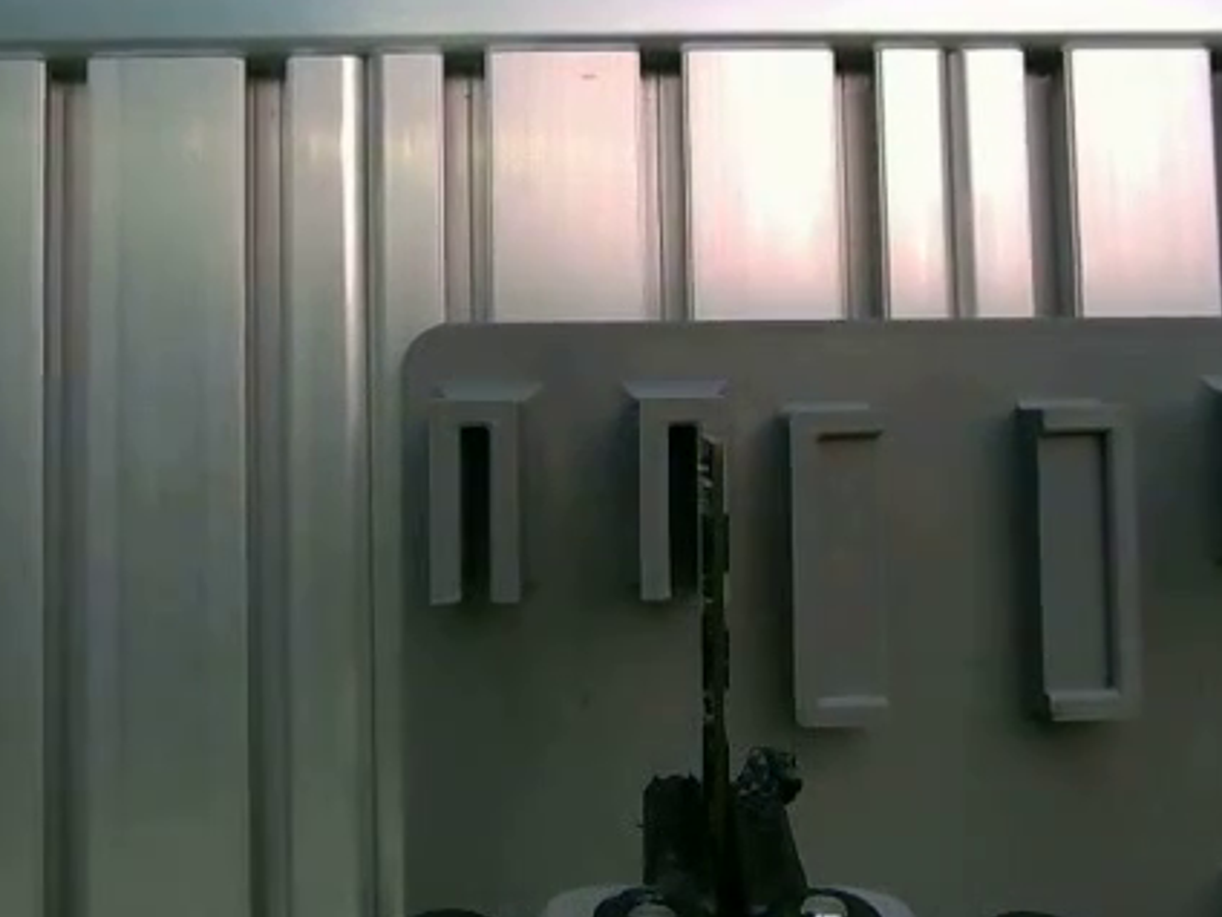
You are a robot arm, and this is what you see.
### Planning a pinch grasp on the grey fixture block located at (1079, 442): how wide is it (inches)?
0.8 inches.

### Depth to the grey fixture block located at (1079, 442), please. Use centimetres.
21.5 centimetres.

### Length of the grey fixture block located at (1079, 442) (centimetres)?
5.8 centimetres.

